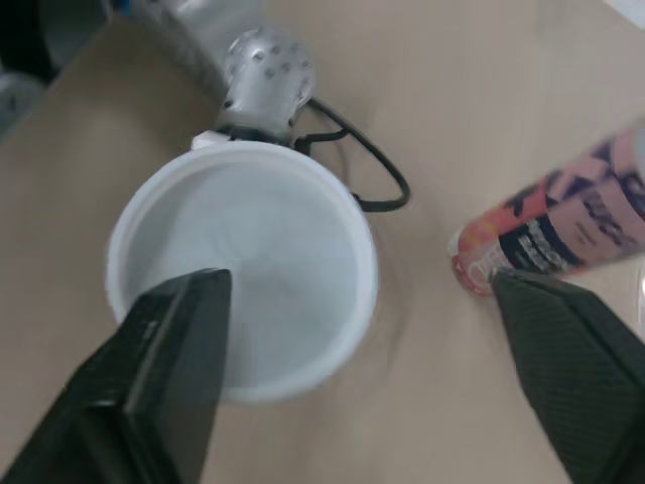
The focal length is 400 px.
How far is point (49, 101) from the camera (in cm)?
25.1
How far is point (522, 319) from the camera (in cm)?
8.6
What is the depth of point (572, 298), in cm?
7.2
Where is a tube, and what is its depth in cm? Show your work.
Position in the image: (549, 224)
Endpoints: (540, 179), (589, 267)
Span in the image = √((589 - 540)² + (267 - 179)²) = 101 px
True span ≈ 5.8 cm
Distance from the camera = focal length · true span / span in the image = 400 · 5.8 / 101 = 23.0 cm
